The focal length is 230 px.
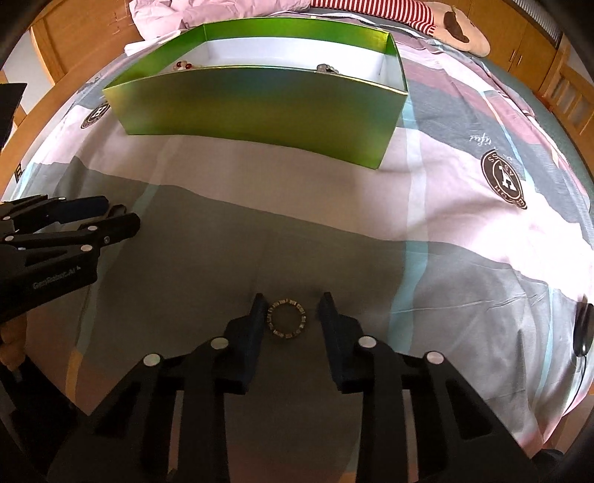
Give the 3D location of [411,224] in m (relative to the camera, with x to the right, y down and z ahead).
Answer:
(0.083, -0.012, 0.145)

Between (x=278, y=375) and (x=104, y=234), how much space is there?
0.14 metres

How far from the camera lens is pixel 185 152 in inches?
6.84

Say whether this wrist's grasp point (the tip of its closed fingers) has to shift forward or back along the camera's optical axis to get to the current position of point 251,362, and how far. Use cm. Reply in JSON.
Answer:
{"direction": "back", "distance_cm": 5.5}

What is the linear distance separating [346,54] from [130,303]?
0.36m

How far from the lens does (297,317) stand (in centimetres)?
12.2

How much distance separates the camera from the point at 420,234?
140mm

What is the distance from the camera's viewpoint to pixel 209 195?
0.511ft

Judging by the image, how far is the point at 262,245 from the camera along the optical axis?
0.460ft

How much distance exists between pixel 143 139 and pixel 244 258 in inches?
7.20

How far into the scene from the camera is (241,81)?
0.398 ft

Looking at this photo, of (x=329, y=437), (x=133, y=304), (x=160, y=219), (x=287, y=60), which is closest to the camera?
(x=329, y=437)

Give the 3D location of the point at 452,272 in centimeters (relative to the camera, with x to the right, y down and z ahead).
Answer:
(11.0, 2.1, 13.0)

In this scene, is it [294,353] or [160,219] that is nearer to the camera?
[294,353]

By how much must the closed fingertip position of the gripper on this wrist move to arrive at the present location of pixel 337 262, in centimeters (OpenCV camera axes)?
(2.5, -2.4, 0.6)

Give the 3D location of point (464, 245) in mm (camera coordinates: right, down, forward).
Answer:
(127, 3, 136)

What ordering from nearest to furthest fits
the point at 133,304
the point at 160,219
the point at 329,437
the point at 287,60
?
1. the point at 329,437
2. the point at 133,304
3. the point at 160,219
4. the point at 287,60

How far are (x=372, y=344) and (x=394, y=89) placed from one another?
0.13m

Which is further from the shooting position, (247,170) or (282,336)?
(247,170)

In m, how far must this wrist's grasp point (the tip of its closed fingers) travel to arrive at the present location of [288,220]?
0.05

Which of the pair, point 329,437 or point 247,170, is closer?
point 329,437

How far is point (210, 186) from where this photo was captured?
15.9 centimetres

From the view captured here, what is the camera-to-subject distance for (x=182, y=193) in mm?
157

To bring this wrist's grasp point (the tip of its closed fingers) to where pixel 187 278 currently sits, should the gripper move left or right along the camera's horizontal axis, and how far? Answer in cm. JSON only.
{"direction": "left", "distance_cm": 6.7}

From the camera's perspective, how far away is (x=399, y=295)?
0.12 meters

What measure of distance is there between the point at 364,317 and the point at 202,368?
9.1 cm

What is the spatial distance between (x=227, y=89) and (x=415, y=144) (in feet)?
0.56
